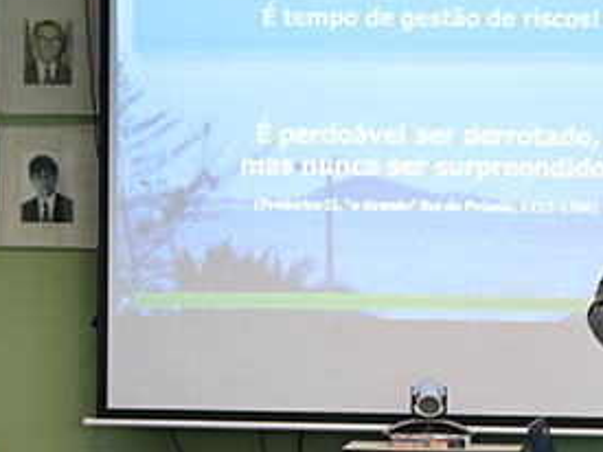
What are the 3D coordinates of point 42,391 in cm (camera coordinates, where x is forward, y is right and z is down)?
(606, -112, 72)

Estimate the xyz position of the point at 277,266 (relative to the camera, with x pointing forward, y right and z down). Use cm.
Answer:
(586, -10, 17)

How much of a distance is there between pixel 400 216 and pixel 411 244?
0.13 meters

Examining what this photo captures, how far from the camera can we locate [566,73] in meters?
5.71

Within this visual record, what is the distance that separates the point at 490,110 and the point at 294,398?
145cm

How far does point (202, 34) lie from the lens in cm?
589

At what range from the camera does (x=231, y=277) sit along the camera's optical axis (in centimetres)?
588

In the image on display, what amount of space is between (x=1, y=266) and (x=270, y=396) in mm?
1307

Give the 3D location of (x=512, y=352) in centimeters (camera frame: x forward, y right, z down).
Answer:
(570, 87, 52)

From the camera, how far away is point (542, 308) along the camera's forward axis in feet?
18.7

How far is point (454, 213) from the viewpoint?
18.9 feet

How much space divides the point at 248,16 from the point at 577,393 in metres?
2.08

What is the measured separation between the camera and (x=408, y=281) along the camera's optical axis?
228 inches

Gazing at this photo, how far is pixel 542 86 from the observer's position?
572cm

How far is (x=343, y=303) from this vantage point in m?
5.83

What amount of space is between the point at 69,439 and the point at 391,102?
2011 mm

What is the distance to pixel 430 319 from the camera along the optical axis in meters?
5.77

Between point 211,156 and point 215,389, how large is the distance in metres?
0.98
